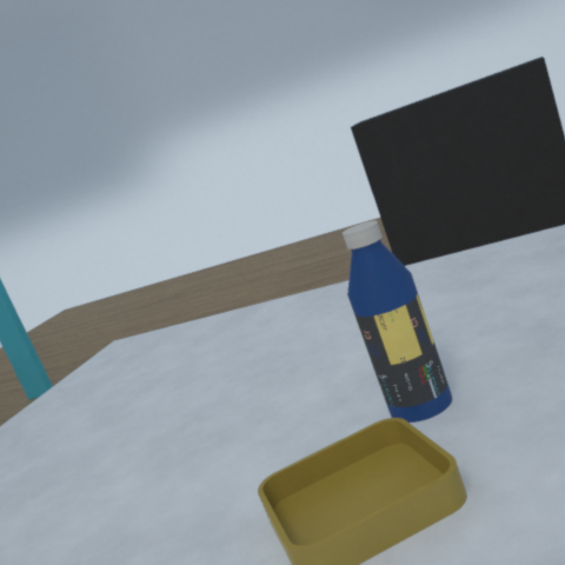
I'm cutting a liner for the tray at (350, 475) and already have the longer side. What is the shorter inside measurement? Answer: about 0.10 m
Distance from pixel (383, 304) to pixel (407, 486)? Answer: about 0.14 m
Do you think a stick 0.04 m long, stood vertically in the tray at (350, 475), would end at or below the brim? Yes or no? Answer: no
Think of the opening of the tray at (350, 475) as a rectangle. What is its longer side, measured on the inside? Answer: about 0.12 m
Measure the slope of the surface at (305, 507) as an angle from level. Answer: about 0°
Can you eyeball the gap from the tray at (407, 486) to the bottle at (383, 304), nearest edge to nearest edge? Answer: about 0.03 m
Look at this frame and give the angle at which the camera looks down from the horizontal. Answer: about 13°
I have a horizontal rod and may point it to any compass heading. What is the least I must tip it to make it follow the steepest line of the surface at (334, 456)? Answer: about 90°
